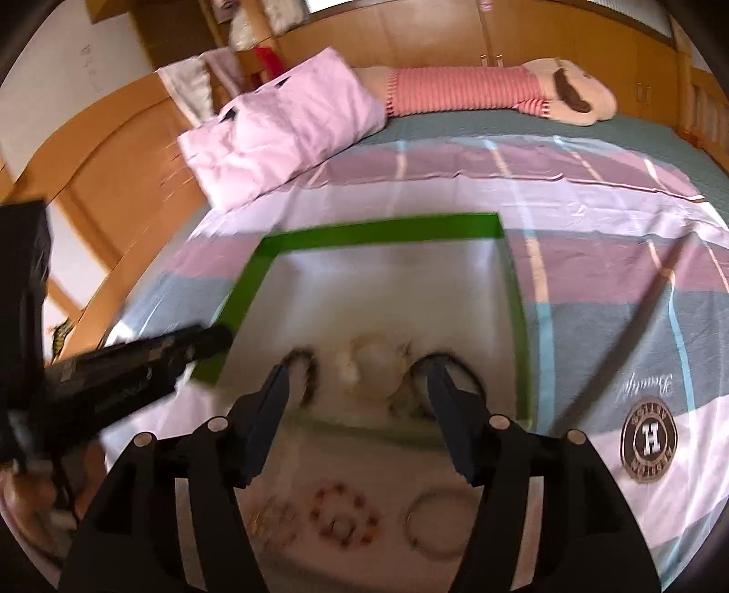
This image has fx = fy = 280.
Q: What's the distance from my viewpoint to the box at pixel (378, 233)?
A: ~11.7 inches
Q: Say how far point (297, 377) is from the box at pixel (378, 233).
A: ~6.8 inches
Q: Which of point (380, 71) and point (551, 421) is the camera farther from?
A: point (380, 71)
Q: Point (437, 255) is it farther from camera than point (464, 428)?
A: yep
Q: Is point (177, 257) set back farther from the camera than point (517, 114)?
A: nope
